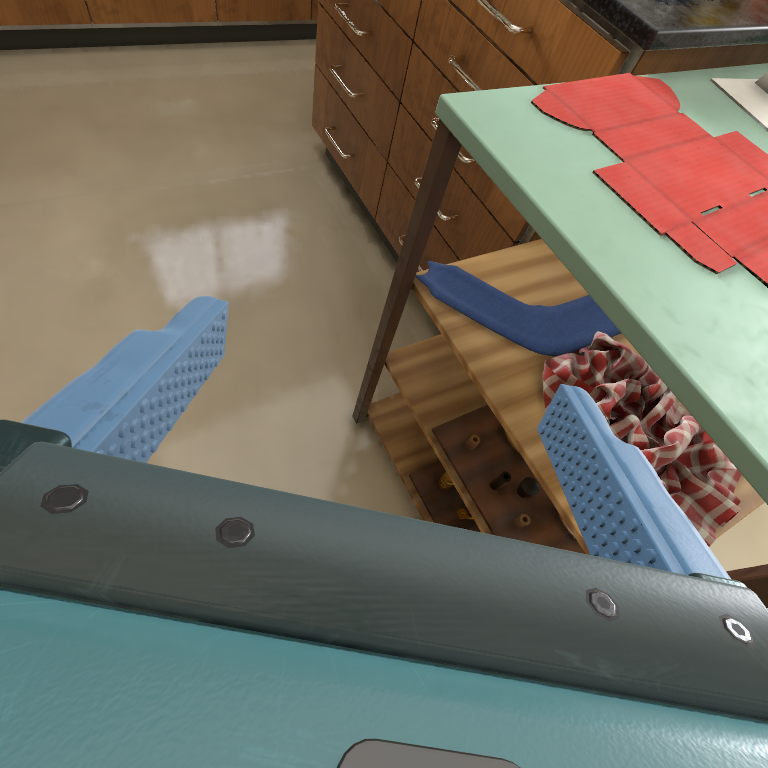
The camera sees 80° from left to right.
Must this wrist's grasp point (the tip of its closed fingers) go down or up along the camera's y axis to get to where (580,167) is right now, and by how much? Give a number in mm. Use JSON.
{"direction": "up", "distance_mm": 220}

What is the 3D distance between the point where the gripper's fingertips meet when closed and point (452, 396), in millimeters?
778

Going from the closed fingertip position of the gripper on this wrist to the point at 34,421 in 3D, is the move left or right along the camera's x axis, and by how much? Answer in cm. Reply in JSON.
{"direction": "left", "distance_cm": 6.5}

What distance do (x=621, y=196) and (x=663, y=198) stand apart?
0.05 metres

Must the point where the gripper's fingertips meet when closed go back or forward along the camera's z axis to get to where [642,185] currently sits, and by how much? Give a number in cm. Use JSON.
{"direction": "forward", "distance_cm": 31.8}

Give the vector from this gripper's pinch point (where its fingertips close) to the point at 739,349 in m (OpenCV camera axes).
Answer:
(0.292, -0.024, 0.225)

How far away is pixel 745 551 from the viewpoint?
1191 millimetres

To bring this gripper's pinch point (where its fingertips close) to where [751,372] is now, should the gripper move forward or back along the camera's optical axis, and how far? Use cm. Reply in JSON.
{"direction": "forward", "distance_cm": 21.3}

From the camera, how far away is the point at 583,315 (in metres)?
0.76

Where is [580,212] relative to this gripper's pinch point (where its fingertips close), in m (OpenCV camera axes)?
(0.184, -0.158, 0.279)

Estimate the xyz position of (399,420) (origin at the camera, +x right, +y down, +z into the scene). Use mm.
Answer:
(39, 91, 1134)

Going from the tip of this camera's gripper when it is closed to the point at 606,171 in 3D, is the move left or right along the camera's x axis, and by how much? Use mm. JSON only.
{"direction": "right", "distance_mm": 228}

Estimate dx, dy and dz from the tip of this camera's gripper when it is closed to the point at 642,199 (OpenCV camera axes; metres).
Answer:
(0.257, -0.181, 0.305)

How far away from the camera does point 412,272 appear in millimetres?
703

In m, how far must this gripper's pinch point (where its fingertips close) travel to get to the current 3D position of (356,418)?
1.00

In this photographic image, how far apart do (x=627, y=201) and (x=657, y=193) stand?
4.7 centimetres

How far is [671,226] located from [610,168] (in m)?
0.09

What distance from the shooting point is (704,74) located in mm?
660

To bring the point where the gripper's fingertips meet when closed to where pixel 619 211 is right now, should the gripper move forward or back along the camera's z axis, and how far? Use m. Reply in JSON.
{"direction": "forward", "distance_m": 0.292}

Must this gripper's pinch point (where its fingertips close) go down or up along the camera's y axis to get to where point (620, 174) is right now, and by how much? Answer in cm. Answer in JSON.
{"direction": "up", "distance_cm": 21.3}
